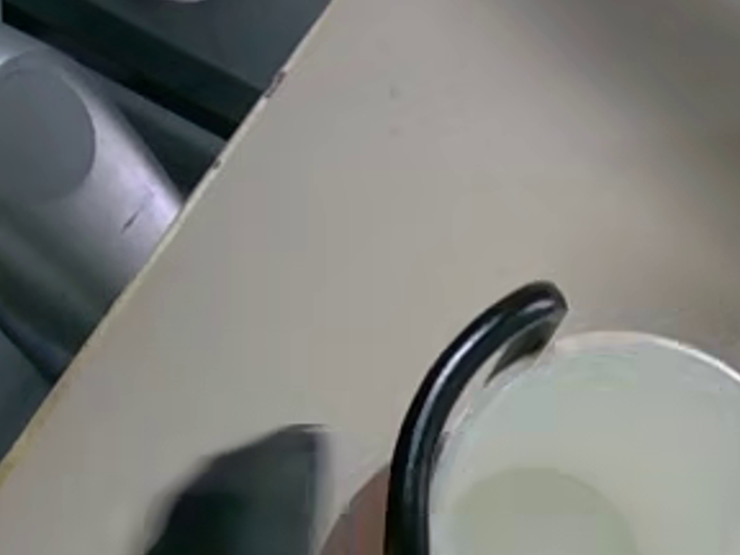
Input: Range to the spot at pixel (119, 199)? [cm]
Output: 44 centimetres, roughly.
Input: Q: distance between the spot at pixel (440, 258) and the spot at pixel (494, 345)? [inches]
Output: It's about 6 inches.
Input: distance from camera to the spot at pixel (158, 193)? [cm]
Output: 45 centimetres from the camera.
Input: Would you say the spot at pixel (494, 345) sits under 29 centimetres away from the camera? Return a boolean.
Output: true
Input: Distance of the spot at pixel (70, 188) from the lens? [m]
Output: The spot at pixel (70, 188) sits about 0.43 metres away.
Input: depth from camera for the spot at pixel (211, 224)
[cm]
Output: Estimated at 30 centimetres.
